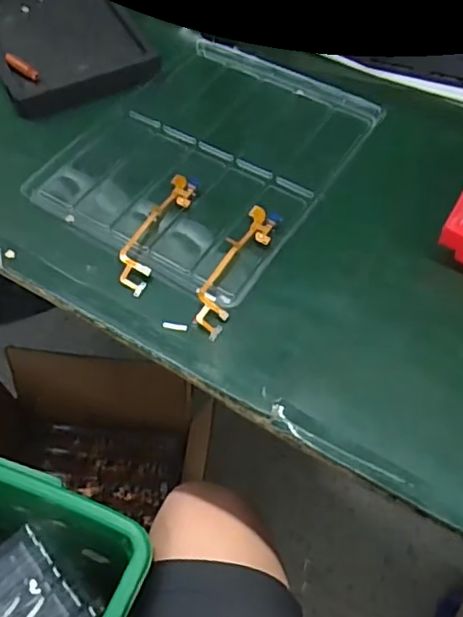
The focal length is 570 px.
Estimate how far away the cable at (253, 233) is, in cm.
45.0
